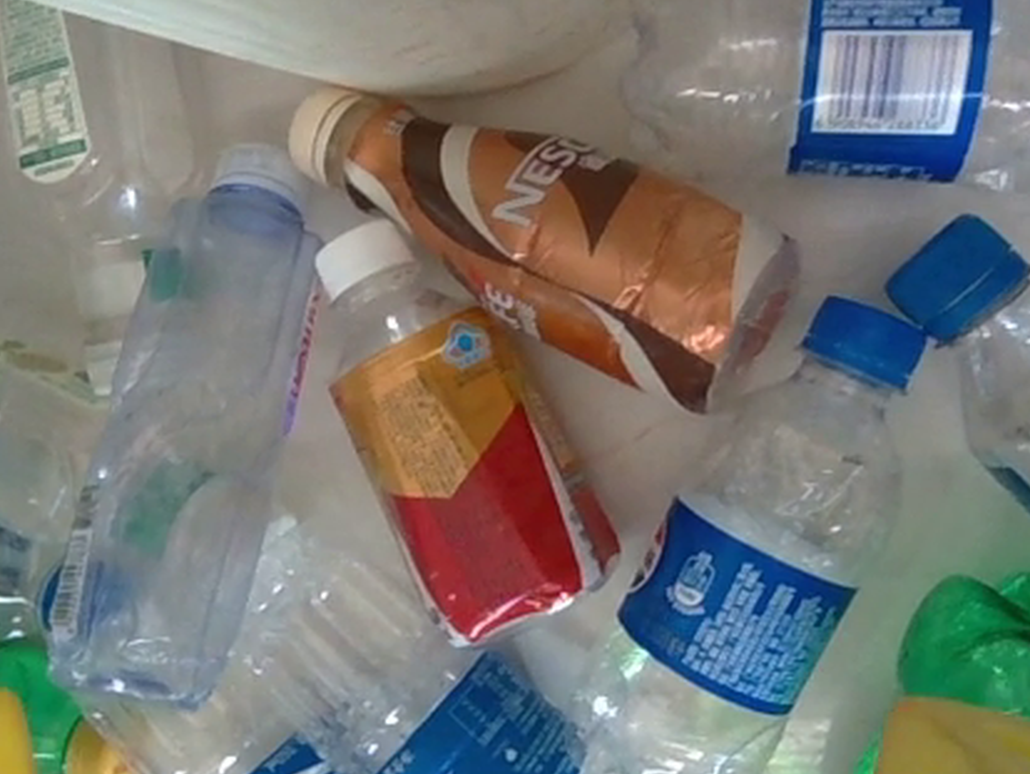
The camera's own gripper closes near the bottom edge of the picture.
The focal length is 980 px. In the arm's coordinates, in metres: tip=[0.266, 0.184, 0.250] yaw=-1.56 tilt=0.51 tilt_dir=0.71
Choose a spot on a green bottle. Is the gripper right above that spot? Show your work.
Green bottle: pixel (1001, 648)
Spot straight below the gripper: (689, 457)
Error right in the image ≈ 0.080 m
Error up in the image ≈ -0.040 m
Image right, in the arm's axes = (cos(yaw), sin(yaw)) = (cos(-1.56), sin(-1.56)) = (0.011, -1.000)
Image up, in the arm's axes = (-sin(yaw), cos(yaw)) = (1.000, 0.011)
Move = error right × image right + error up × image up = 0.080 × (0.011, -1.000) + (-0.040) × (1.000, 0.011) = (-0.039, -0.080) m
New position = tip + move = (0.266, 0.184) + (-0.039, -0.080) = (0.227, 0.104) m
Length of the move = √((-0.039)² + (-0.080)²) = 0.089 m
Lined up (within 0.02 m)? 0.089 ≥ 0.02, so no
